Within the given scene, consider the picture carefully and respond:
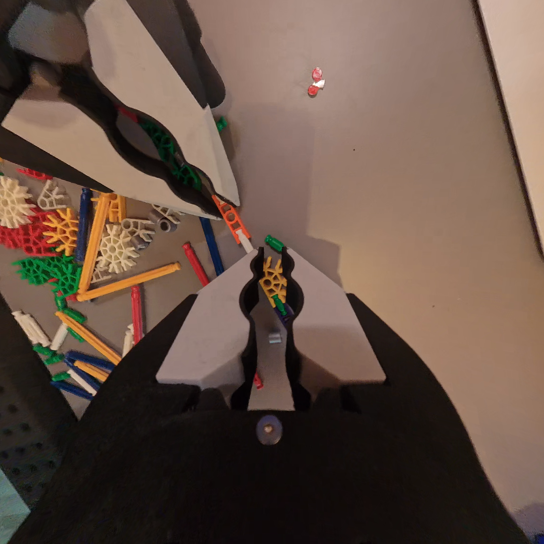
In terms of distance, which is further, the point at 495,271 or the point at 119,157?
the point at 495,271

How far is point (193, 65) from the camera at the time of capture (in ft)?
0.292

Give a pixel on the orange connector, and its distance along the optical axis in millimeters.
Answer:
[232, 219], 165 millimeters

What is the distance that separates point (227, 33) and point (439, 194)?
16.6 cm

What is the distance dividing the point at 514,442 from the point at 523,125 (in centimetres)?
22.0

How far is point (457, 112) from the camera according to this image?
13.4cm

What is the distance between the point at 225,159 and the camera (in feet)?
0.422

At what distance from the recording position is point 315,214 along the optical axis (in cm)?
15.8

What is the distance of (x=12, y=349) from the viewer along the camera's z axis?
0.676ft

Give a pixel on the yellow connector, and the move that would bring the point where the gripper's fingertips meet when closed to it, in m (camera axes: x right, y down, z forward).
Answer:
(273,279), offset (0.001, 0.021, 0.014)

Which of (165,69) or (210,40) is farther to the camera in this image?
(210,40)

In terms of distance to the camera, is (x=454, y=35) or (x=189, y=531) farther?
(x=454, y=35)

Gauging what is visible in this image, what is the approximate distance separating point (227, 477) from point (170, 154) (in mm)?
178

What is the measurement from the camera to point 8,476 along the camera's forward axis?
230 mm

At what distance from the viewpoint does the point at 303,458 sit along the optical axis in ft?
0.148

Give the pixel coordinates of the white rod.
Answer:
(244, 242)

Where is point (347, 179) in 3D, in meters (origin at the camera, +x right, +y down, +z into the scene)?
(0.049, -0.061, 0.150)

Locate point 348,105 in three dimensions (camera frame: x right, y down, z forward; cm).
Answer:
(4.7, -10.2, 14.1)

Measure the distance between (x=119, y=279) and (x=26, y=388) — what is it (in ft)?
0.464

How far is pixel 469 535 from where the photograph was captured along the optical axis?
0.037 meters
